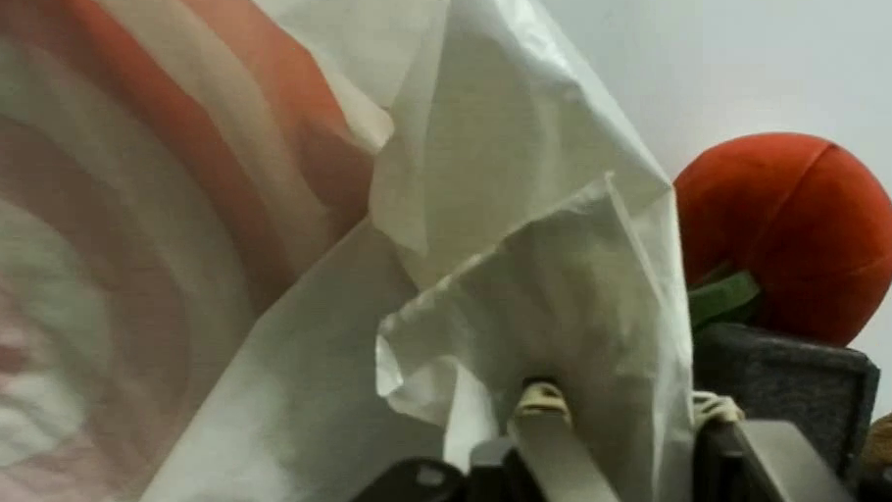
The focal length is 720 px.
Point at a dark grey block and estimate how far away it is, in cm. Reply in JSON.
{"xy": [782, 381], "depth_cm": 20.4}
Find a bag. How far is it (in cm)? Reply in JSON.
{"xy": [297, 440], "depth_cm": 21.7}
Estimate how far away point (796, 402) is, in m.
0.207
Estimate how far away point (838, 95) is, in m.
0.289
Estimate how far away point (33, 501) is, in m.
0.195
